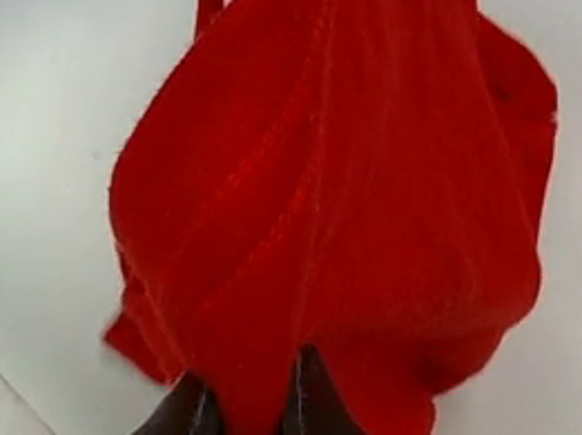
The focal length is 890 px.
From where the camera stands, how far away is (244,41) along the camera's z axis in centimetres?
11.5

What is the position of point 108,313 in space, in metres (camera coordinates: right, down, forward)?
(-0.104, 0.054, 0.498)

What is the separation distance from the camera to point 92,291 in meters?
0.505

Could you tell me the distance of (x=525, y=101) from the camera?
463mm

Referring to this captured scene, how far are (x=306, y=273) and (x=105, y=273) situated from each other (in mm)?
408

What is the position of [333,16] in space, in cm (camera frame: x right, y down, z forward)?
(0.6, -2.7, 11.9)

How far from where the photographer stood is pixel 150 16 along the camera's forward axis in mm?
576

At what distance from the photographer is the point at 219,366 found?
0.363 ft

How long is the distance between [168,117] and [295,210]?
0.020 m

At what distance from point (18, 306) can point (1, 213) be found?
0.065 meters

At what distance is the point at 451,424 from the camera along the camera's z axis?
1.407 ft

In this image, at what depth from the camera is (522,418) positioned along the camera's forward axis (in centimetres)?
42.2

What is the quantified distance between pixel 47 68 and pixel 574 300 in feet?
1.179

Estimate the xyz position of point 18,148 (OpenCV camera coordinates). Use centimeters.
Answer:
(-17.2, -4.3, 55.8)

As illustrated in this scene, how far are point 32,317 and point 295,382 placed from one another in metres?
0.418

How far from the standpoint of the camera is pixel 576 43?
498 millimetres

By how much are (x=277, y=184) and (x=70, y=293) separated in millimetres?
418

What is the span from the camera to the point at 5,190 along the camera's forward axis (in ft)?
1.796
